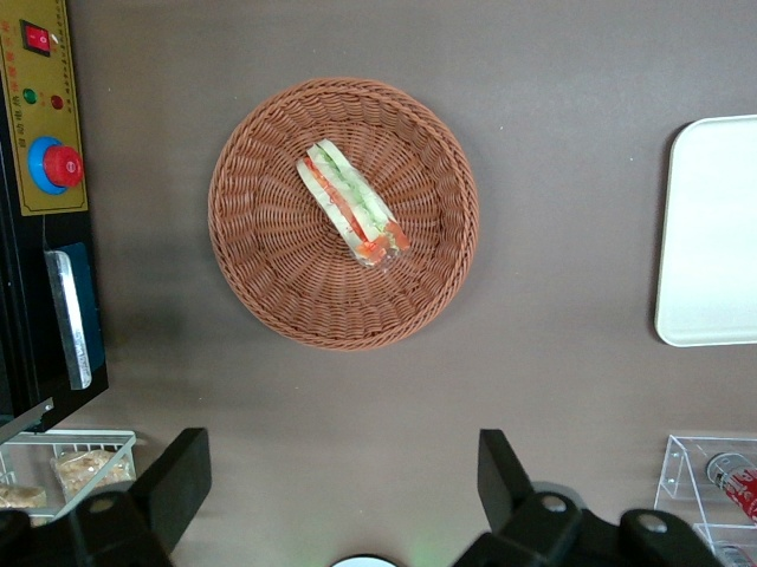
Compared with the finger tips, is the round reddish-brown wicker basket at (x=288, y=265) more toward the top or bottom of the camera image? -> top
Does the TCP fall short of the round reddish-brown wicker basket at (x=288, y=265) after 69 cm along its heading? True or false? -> false
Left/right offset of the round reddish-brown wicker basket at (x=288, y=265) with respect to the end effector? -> 9.8 cm left
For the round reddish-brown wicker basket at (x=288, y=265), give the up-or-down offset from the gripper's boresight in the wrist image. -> 1.7 cm up
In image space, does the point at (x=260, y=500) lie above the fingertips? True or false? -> false
